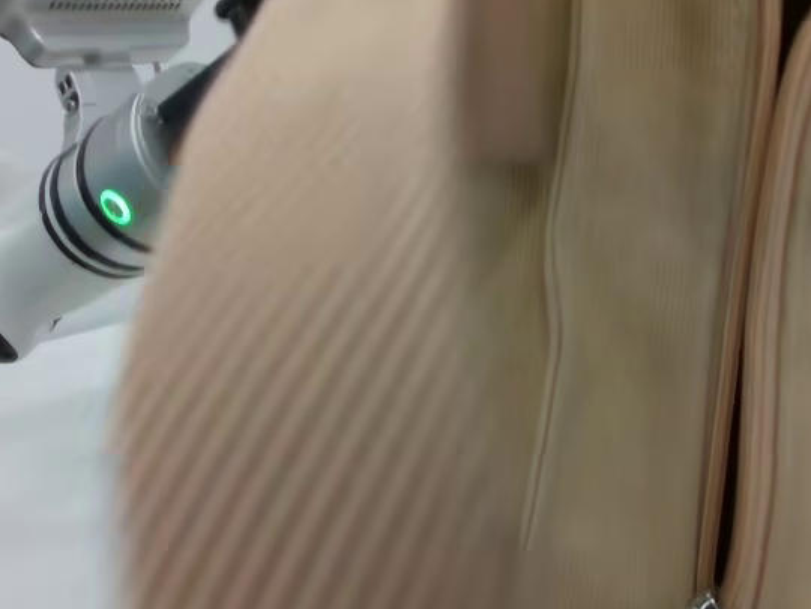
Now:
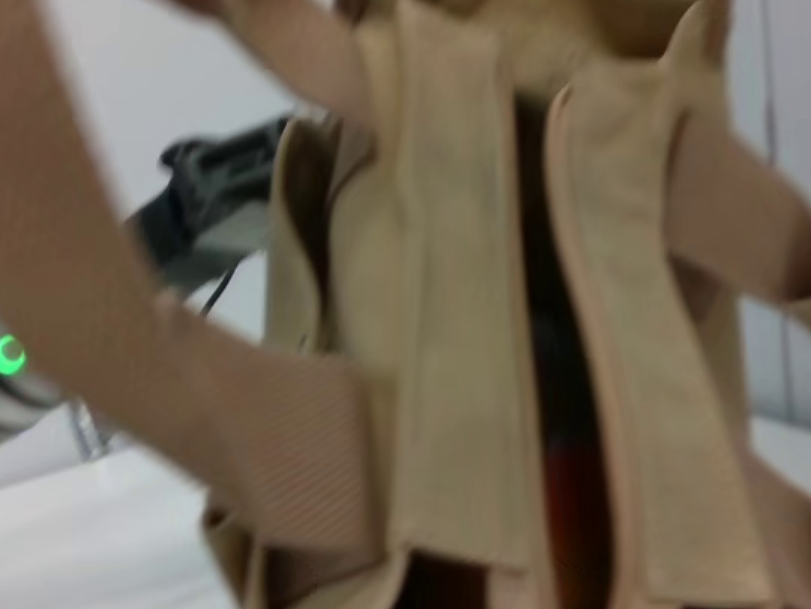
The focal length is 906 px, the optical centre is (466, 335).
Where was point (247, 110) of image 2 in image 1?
out of view
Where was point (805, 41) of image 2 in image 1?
out of view
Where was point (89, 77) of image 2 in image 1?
out of view
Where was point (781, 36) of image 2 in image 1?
out of view
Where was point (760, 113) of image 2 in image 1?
out of view
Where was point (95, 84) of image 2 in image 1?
out of view
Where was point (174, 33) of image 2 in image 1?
out of view
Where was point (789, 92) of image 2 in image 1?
out of view
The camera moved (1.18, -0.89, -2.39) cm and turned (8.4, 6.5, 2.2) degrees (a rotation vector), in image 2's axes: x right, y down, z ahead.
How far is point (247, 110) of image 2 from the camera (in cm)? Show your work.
Same point in image 1: out of view, so can't triangulate
Depth by eye ≈ 82.6 cm
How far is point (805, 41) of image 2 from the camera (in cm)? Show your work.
Same point in image 1: out of view, so can't triangulate
Depth by eye ≈ 55.2 cm
